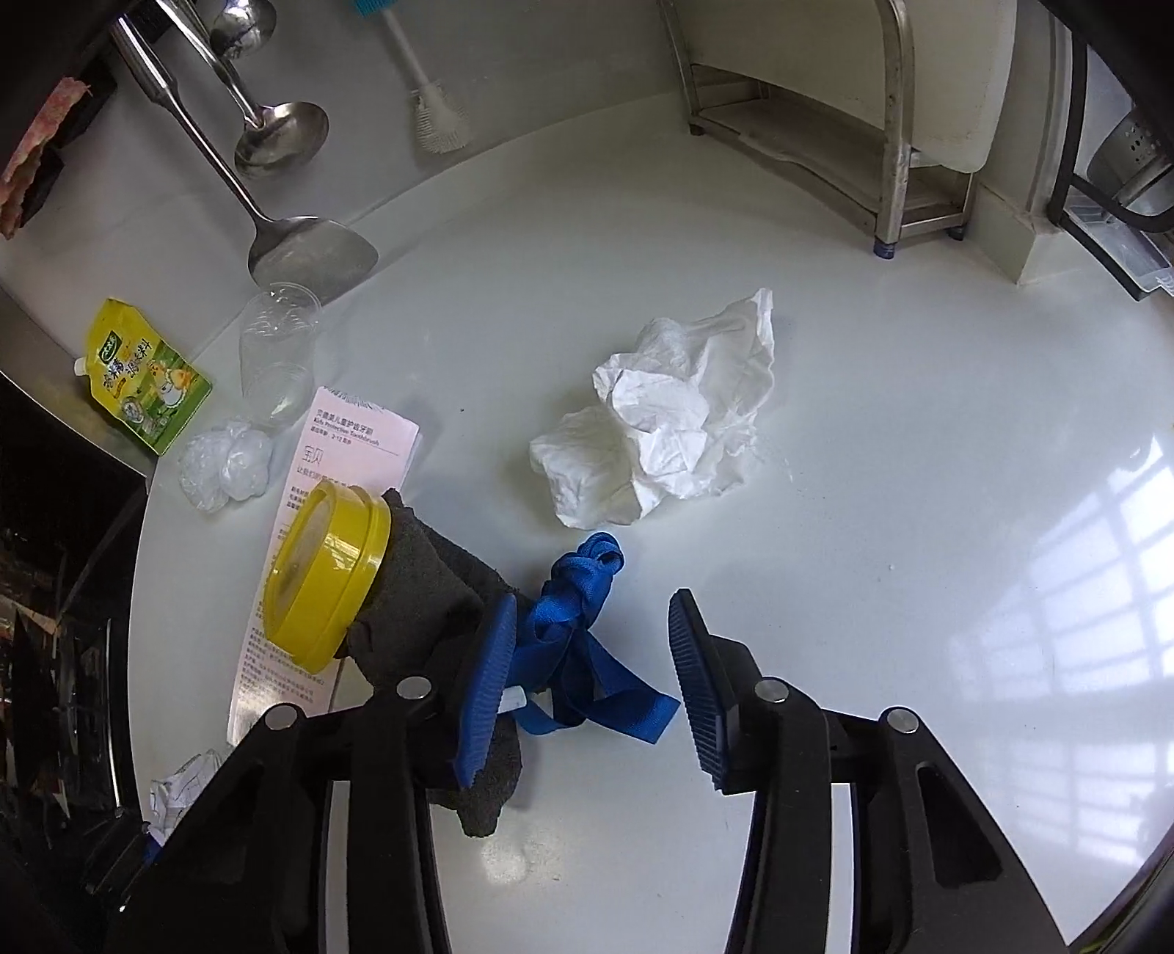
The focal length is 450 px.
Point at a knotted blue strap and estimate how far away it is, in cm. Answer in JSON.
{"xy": [560, 657], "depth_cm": 12.9}
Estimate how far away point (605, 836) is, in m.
0.116
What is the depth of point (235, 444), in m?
0.211
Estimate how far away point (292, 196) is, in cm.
24.6
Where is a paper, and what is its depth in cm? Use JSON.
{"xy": [670, 425], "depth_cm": 13.4}
